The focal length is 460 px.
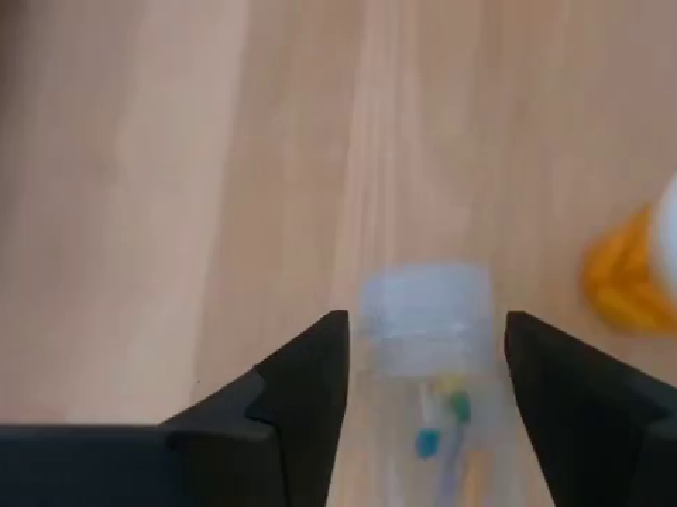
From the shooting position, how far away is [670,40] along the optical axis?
0.147m

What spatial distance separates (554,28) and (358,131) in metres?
0.080

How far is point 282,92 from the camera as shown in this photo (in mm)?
175

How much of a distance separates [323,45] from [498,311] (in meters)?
0.118

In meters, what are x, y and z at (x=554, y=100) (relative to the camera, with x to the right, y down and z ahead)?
(0.076, -0.054, 0.152)

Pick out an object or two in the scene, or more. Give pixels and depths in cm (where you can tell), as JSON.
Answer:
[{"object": "small clear medicine bottle", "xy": [422, 369]}, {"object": "cap", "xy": [422, 299], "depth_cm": 15.0}]

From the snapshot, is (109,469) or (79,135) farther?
(79,135)

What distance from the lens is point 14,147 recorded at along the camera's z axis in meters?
0.196

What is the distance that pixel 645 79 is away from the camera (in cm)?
14.7

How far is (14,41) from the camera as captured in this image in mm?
206

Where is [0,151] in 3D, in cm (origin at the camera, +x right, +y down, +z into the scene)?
(-13.5, -4.1, 19.7)

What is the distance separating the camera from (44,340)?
0.178 m

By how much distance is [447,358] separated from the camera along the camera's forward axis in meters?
0.145

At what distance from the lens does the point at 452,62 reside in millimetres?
163

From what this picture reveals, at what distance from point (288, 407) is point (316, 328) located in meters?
0.033

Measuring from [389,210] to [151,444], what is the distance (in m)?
0.130

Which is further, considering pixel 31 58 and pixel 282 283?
pixel 31 58

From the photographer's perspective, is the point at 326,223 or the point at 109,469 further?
the point at 326,223
